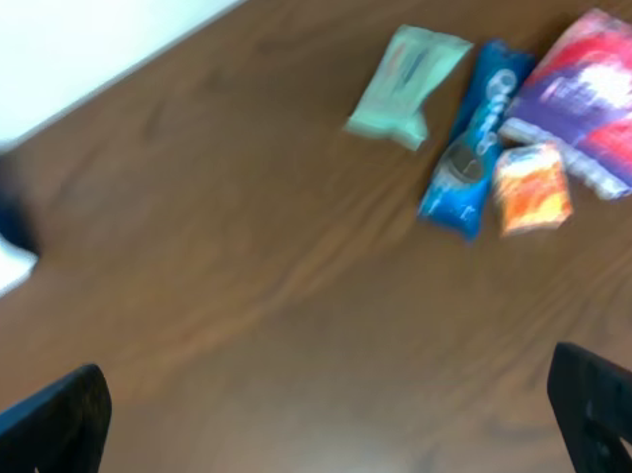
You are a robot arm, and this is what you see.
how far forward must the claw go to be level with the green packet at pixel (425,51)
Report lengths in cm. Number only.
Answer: 40.6
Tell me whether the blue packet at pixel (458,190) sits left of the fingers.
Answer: No.
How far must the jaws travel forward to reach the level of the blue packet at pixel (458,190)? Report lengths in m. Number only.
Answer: 0.318
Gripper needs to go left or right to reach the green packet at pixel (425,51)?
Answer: right
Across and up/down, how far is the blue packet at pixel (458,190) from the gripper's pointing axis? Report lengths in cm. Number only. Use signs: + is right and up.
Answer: 13.2, -6.6
